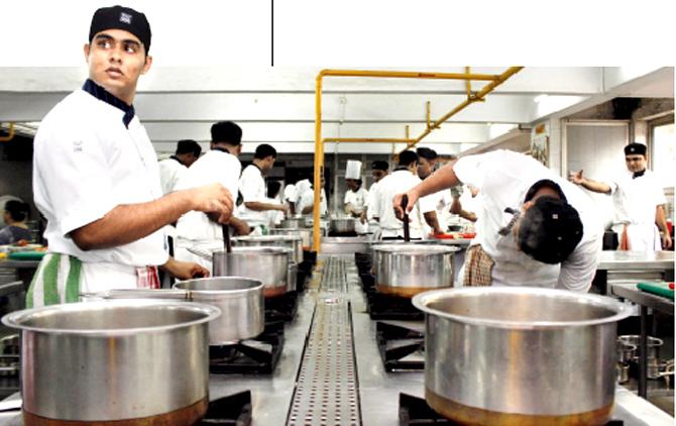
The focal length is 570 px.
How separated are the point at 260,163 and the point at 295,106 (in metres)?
2.49

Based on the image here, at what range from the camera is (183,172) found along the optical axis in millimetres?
4098

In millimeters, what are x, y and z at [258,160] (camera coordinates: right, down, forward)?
(-665, -444, 4742)

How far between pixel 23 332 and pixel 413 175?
476 centimetres

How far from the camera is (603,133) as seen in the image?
7.47m

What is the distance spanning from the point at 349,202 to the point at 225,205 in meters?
7.94

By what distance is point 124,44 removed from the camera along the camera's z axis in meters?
1.35

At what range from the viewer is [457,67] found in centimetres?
496

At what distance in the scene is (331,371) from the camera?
109 cm

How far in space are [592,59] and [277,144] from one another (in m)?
8.13

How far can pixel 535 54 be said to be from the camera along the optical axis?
301 centimetres

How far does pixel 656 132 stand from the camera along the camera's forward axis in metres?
7.21

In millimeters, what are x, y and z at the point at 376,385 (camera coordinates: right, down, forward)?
(70, 309, 1015)

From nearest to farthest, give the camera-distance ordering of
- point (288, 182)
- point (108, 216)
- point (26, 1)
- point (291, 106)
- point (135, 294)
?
point (135, 294) → point (108, 216) → point (26, 1) → point (291, 106) → point (288, 182)

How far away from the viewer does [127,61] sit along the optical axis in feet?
4.44

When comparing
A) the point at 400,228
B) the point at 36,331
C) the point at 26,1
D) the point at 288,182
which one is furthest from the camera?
the point at 288,182

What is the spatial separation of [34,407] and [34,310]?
0.47 feet

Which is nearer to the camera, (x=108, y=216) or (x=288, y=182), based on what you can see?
(x=108, y=216)

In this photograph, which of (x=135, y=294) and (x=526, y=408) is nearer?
(x=526, y=408)

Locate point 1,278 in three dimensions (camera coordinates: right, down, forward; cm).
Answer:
(-220, 43, 370)

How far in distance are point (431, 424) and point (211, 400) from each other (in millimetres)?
336

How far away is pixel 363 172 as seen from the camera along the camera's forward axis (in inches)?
481

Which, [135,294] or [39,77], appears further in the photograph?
[39,77]
